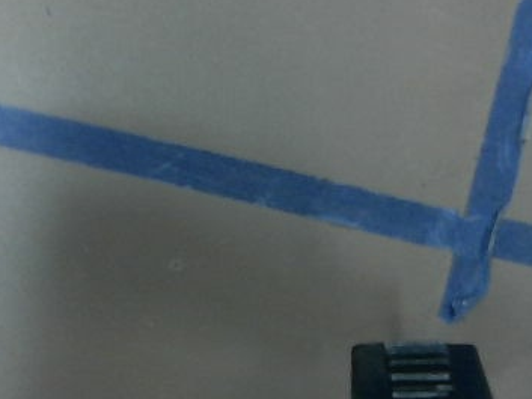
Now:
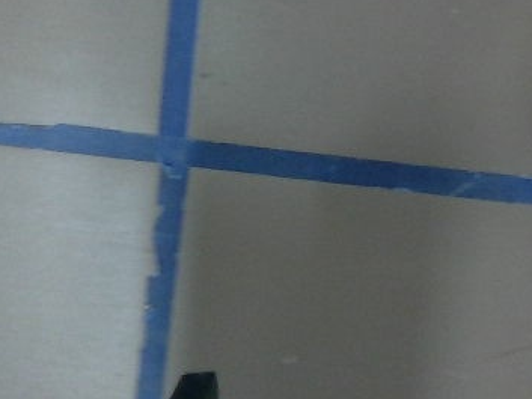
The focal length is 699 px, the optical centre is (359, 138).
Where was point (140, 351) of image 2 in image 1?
out of view
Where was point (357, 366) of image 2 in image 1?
out of view
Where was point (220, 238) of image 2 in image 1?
out of view
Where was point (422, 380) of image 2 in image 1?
out of view
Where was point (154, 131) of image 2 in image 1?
out of view
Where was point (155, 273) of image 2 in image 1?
out of view
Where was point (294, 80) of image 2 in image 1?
out of view
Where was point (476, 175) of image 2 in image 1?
out of view
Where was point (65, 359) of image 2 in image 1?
out of view
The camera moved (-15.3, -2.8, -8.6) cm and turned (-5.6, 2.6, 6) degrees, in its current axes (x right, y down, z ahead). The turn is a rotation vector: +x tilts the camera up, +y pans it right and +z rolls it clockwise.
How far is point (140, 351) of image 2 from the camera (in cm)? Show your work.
Match in image 1: out of view, so can't triangulate
Depth ≈ 25.7 cm
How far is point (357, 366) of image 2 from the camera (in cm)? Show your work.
Match in image 1: out of view, so can't triangulate
Depth ≈ 26.1 cm
